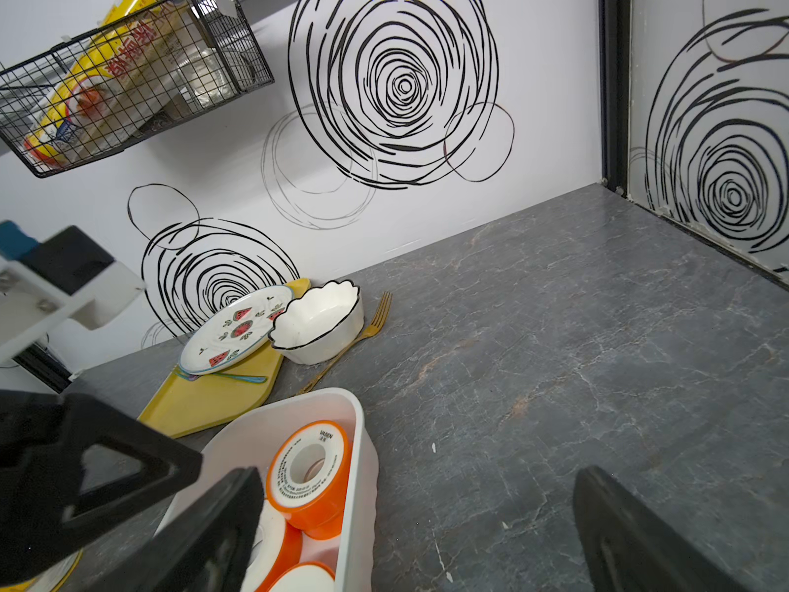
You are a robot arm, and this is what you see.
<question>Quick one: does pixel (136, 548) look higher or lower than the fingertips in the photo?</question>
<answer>In the photo, pixel (136, 548) appears lower than the fingertips.</answer>
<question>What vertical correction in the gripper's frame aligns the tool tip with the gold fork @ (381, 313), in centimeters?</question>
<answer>Move the gripper 15.0 centimeters down.</answer>
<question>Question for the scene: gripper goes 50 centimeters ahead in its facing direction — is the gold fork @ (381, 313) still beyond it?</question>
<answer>No</answer>
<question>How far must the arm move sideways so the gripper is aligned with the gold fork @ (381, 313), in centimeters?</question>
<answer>5.4 centimeters to the left, more or less.</answer>
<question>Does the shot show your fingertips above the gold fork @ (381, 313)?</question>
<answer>No.</answer>
